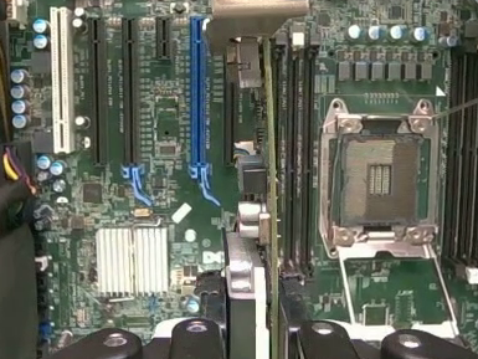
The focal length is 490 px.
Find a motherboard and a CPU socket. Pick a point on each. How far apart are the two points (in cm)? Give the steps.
Motherboard: pixel (139, 119), depth ~ 30.2 cm
CPU socket: pixel (379, 159), depth ~ 31.0 cm
Difference in the image plane ~ 15.2 cm
Depth difference = 31.0 - 30.2 = 0.8 cm
Distance = sqrt(difference in the image plane**2 + depth difference**2) = sqrt(15.2**2 + 0.8**2) = 15.2 cm
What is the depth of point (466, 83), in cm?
30.6
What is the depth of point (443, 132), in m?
0.311
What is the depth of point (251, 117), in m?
0.306
